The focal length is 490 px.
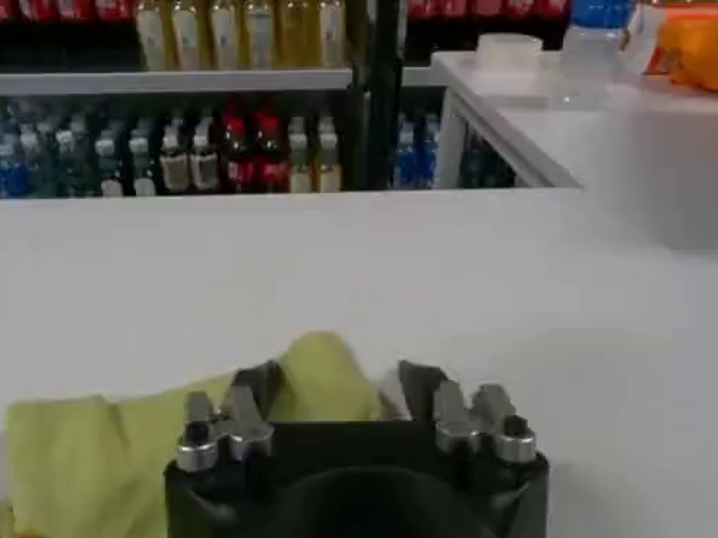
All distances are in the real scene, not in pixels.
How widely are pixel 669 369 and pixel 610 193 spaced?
0.166 m

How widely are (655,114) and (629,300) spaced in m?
0.328

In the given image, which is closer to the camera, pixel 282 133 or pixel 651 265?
pixel 651 265

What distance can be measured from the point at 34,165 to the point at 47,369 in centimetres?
103.6

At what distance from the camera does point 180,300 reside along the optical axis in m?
0.233

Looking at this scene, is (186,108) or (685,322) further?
(186,108)

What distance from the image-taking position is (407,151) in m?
1.075

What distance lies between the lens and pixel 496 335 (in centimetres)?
22.8

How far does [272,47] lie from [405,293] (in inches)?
35.30

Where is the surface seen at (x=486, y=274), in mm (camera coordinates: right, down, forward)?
(68, 3, 265)

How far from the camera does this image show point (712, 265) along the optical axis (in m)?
0.286

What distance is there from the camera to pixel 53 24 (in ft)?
3.000

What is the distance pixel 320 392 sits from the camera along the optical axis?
0.190m

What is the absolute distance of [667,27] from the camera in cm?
70.4

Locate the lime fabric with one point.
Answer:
(89, 439)

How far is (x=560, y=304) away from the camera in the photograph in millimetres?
249

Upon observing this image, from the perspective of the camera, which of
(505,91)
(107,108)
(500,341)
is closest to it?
(500,341)

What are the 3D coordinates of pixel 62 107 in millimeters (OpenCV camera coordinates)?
(-648, -352, 1016)
